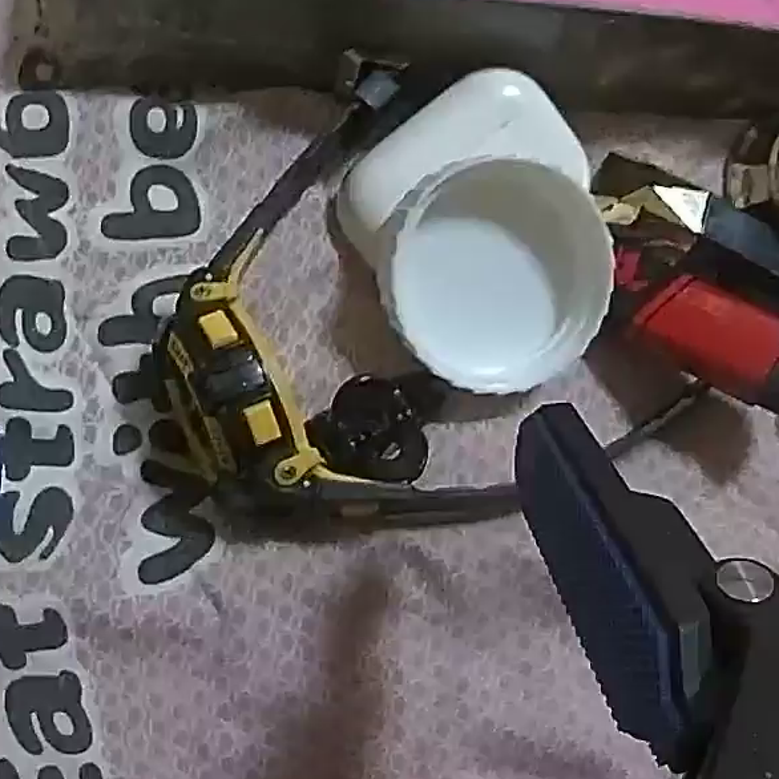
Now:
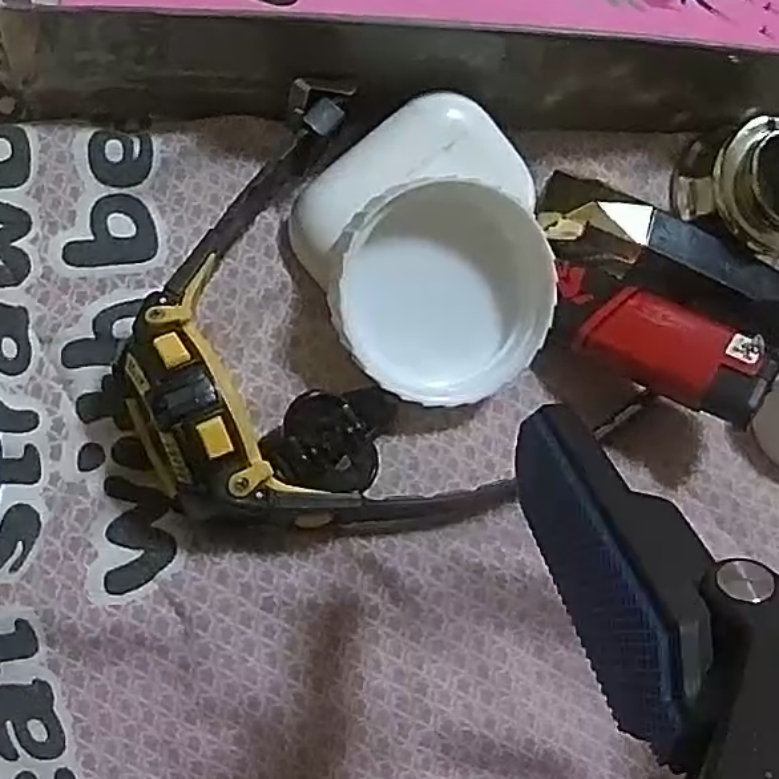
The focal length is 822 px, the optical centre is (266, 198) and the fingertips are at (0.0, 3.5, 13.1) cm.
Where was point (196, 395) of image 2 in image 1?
[243, 378]
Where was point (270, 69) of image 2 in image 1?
[318, 40]
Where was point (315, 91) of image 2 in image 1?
[367, 63]
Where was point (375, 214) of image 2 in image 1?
[429, 193]
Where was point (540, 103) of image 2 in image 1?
[594, 83]
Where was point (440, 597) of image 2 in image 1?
[486, 593]
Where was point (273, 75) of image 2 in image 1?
[321, 45]
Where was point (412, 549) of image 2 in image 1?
[458, 543]
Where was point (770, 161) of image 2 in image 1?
out of view
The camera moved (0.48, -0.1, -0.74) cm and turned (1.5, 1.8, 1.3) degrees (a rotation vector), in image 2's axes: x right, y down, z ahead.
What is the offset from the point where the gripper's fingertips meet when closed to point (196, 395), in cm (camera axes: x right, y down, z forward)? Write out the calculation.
Same point in image 1: (243, 378)
Lens distortion: small
With the camera's turn undone = (243, 378) rotated by (-1.5, -1.8, -1.3) degrees = (221, 402)
Disparity in x = 221 - 196 = 25 px
Pixels from centre = 221 - 266 = -45 px
Depth = (focal length * move right - pixels from centre * move ahead) / disparity = (822 * 0.48 - (-45) * (-0.74)) / 25 = (394.56 - 33.3) / 25 = 361.26 / 25 = 14.5 cm
Right of the camera = (x - centre x) * depth / focal length = (196 - 266) * 14.5 / 822 = -1.2 cm
Down from the camera = (y - centre y) * depth / focal length = (395 - 198) * 14.5 / 822 = 3.5 cm
Offset = (right, down, depth) - fingertips = (-1.2, 3.5, 14.5) - (0.0, 3.5, 13.1) = (-1.2, 0.0, 1.4) cm
If I closed now, would that point be between the fingertips? maybe
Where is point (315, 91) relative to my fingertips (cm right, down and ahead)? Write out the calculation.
Same point in image 1: (367, 63)
Lens distortion: small
With the camera's turn undone = (367, 63) rotated by (-1.5, -1.8, -1.3) degrees = (338, 83)
Disparity in x = 338 - 315 = 23 px
Pixels from centre = 338 - 266 = 72 px
Depth = (focal length * move right - pixels from centre * move ahead) / disparity = (822 * 0.48 - 72 * (-0.74)) / 23 = (394.56 - (-53.28)) / 23 = 447.84 / 23 = 19.5 cm
Right of the camera = (x - centre x) * depth / focal length = (315 - 266) * 19.5 / 822 = 1.2 cm
Down from the camera = (y - centre y) * depth / focal length = (91 - 198) * 19.5 / 822 = -2.5 cm
Offset = (right, down, depth) - fingertips = (1.2, -2.5, 19.5) - (0.0, 3.5, 13.1) = (1.2, -6.0, 6.4) cm
If I closed now, would that point be between the fingertips? no
